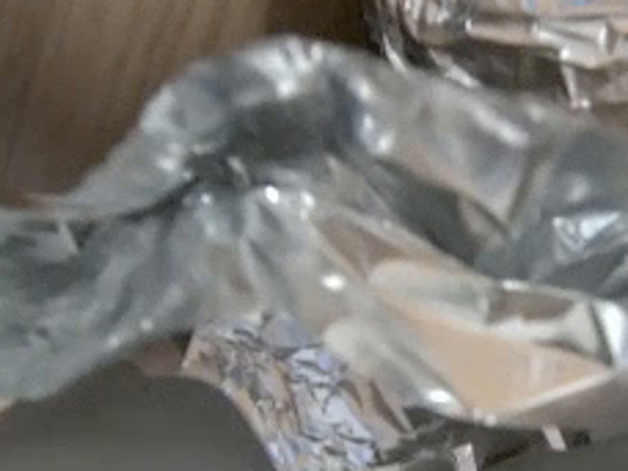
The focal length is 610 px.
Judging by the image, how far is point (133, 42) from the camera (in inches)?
4.33

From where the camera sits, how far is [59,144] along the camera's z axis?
0.368 feet

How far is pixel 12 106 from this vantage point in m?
0.101

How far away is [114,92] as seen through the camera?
114 millimetres

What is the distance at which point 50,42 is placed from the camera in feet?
0.325

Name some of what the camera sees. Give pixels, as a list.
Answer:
- crumpled silver aluminum foil [480,243]

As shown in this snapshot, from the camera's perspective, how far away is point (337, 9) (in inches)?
5.80
